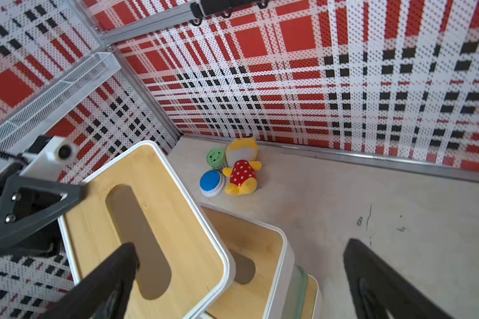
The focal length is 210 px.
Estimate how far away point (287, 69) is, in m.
0.543
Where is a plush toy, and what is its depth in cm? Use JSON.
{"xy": [241, 153], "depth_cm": 66.9}
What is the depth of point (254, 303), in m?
0.247
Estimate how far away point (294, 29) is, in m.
0.456
